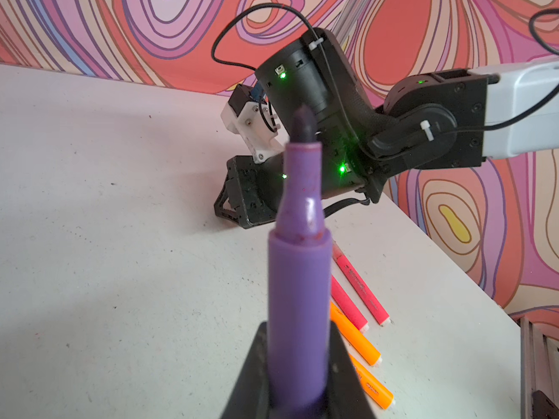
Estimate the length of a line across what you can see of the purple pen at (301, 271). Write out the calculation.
True size ≈ 1.3 cm
Edge pixels: (268, 271), (330, 271)
Apparent size = 330 - 268 = 62 px
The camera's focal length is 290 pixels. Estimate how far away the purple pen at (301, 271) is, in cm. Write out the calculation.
Depth = focal length × true size / apparent size = 290 × 1.3 / 62 = 6.1 cm
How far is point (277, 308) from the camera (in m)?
0.062
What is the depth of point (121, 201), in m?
0.305
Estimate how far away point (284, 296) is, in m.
0.060
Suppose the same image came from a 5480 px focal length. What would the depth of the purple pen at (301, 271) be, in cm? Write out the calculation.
Depth = focal length × true size / apparent size = 5480 × 1.3 / 62 = 114.9 cm
